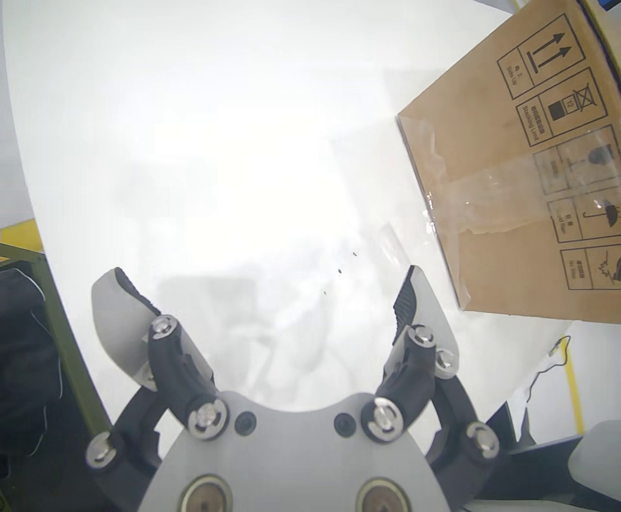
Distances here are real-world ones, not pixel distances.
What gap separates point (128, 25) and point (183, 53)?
0.05 m

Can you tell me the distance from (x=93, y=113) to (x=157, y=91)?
50 mm

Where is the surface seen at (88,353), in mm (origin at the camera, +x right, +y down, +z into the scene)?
(-138, 61, 146)

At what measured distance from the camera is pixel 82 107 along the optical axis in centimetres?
15.7

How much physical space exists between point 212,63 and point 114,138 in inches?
4.26

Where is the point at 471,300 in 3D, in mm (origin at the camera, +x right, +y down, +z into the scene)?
(192, 44, 247)

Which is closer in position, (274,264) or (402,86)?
(274,264)

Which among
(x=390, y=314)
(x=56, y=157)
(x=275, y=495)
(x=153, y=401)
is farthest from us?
(x=390, y=314)

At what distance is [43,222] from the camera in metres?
0.14

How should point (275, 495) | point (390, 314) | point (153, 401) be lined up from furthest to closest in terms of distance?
point (390, 314), point (153, 401), point (275, 495)

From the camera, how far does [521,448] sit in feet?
1.82

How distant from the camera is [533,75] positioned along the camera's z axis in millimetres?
143

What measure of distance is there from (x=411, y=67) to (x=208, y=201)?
30.6cm

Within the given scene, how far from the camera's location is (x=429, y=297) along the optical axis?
10.0 centimetres

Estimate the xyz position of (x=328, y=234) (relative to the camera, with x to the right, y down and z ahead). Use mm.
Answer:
(30, -24, 217)

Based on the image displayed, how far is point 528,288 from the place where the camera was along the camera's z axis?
19.3cm

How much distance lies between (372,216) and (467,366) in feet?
0.70

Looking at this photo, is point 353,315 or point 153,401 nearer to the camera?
point 153,401

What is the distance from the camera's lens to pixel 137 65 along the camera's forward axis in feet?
0.57

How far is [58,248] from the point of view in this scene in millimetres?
145

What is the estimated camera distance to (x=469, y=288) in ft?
0.81

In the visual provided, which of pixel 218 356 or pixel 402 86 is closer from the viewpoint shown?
pixel 218 356

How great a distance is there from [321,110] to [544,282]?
0.826 ft
